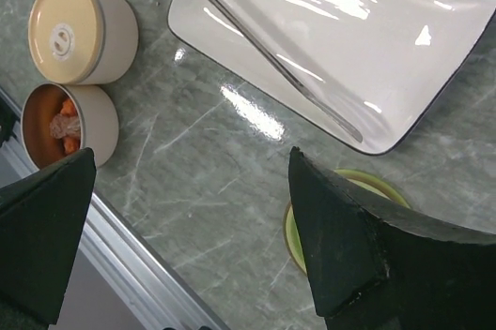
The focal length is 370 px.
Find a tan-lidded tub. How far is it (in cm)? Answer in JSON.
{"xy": [84, 35], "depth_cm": 39.2}
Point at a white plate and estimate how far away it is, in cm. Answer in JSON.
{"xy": [376, 41], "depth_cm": 29.1}
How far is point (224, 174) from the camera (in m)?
0.395
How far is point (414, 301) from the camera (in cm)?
6.1
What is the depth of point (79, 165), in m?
0.132
